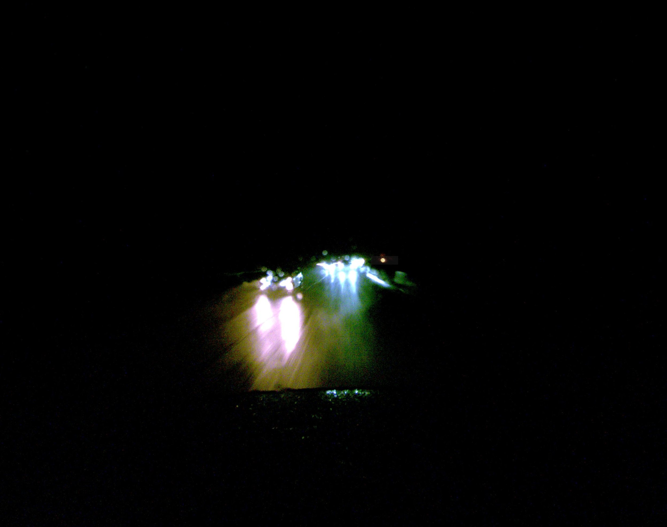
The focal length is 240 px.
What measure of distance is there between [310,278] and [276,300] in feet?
43.3

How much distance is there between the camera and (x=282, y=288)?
40.7ft

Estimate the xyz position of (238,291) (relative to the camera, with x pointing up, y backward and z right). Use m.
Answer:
(-1.74, -15.42, -5.94)

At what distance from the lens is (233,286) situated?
18.9m

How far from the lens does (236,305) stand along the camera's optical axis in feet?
33.3

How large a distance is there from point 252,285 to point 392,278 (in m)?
10.8

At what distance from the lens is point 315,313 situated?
807cm

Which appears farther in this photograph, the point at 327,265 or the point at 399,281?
the point at 327,265

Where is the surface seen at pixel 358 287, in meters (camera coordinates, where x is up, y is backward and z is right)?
(-1.52, -15.63, 1.63)

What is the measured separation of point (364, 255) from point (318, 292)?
955cm

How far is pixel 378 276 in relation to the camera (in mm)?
20942

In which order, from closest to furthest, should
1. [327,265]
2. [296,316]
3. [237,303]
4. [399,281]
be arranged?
[296,316], [237,303], [399,281], [327,265]

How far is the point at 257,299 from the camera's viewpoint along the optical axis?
11.9 meters

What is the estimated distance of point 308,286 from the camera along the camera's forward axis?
16.6 metres

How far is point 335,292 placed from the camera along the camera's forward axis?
43.8 ft

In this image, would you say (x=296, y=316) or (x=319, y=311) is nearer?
(x=296, y=316)

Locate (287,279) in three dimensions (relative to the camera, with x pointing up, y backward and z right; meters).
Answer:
(-0.83, -12.62, -2.38)

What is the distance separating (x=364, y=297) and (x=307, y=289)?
514 cm

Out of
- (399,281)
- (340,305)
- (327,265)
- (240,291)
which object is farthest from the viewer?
(327,265)

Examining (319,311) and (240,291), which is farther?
(240,291)

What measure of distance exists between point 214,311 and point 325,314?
14.1ft

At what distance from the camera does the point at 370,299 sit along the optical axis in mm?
10489

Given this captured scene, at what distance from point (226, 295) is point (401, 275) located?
9725 millimetres
